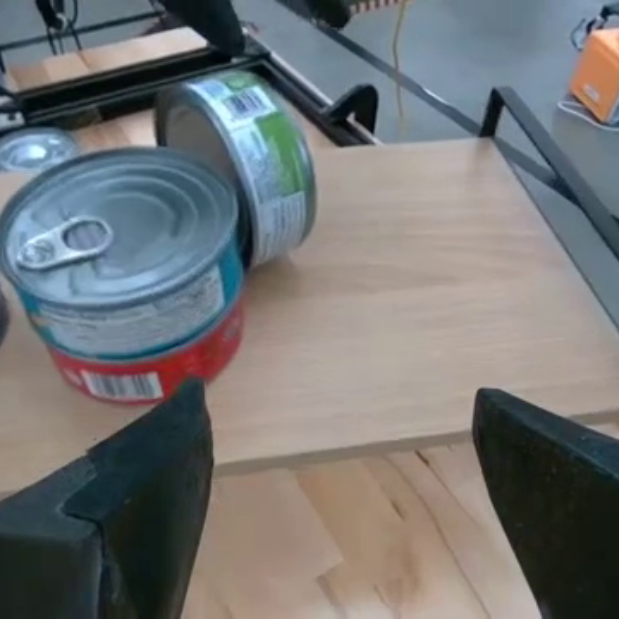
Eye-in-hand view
**Question:** What's the actual width across the silver-topped can at (126, 267)? Roughly is fine.
**Answer:** Close to 8 centimeters.

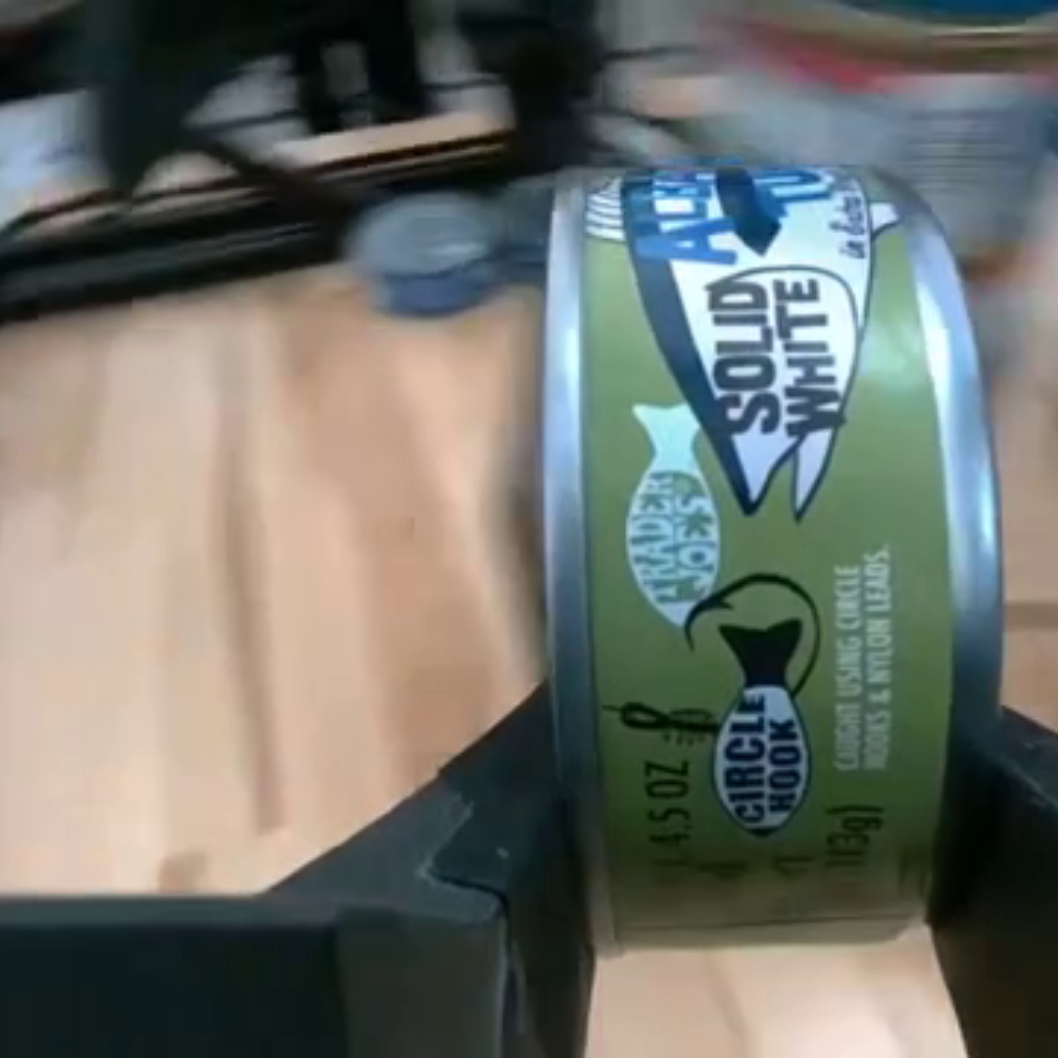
**Question:** What's the actual width across the tin at (756, 559)? Roughly is fine.
**Answer:** Close to 3 centimeters.

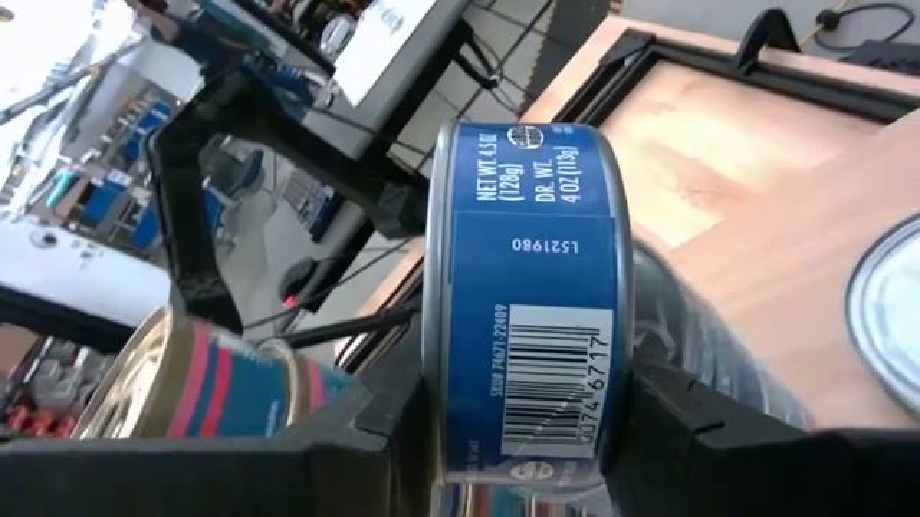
**Question:** What's the actual width across the blue can at (525, 287)? Roughly is fine.
**Answer:** Close to 4 centimeters.

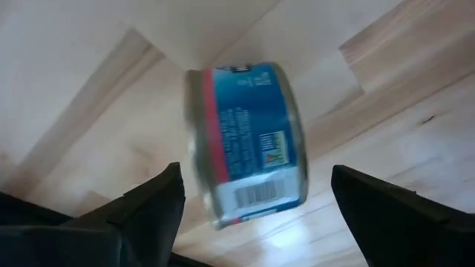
**Question:** What's the actual width across the blue-label can at (249, 144)? Roughly is fine.
**Answer:** Close to 4 centimeters.

